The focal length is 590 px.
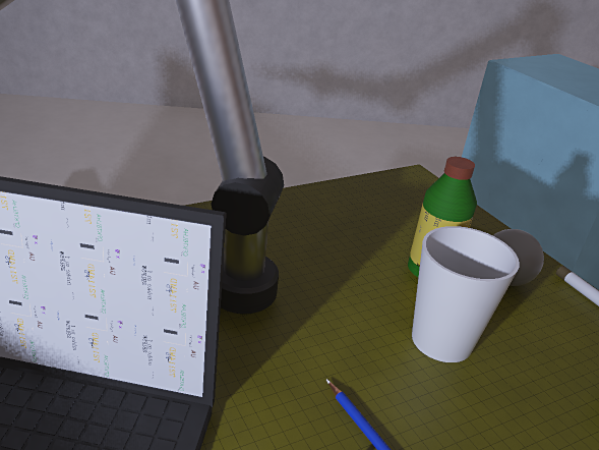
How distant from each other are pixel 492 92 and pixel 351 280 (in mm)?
1266

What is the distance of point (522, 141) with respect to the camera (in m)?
1.696

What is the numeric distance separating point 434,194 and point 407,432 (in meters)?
0.262

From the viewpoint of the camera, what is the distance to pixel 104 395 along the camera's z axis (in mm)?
494

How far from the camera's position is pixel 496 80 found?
5.695 ft

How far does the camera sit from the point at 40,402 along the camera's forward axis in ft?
1.569

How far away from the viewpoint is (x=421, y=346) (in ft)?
1.961

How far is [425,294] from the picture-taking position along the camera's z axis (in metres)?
0.564

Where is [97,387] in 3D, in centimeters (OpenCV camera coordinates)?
(-17.6, 14.1, 49.9)

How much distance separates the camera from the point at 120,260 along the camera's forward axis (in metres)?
0.442

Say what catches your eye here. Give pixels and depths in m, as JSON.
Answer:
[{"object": "cup", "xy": [456, 296], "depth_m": 0.538}, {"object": "laptop", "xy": [33, 353], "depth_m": 0.498}]

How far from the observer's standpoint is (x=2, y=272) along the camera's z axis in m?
0.462

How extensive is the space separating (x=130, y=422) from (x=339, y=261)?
0.329 m

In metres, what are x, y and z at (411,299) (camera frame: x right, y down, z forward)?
(0.126, 0.084, 0.669)
